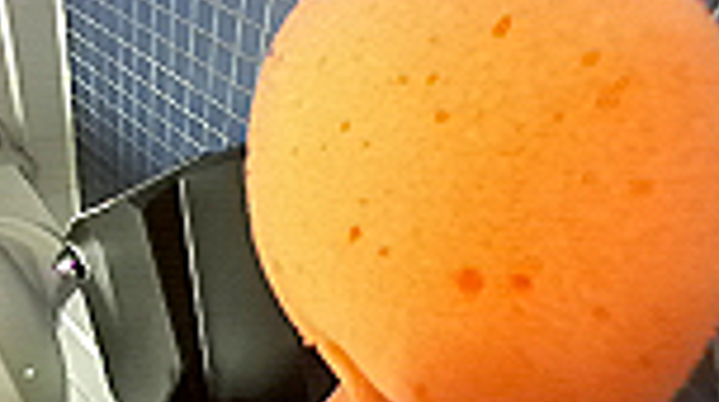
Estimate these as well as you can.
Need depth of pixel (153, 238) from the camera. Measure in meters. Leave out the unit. 0.433
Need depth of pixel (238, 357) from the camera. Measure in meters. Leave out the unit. 0.415
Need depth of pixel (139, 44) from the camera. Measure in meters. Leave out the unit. 0.773
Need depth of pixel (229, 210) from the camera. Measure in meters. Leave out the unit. 0.393
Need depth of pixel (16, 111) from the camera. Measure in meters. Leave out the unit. 0.923
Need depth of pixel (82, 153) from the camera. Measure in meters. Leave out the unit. 1.049
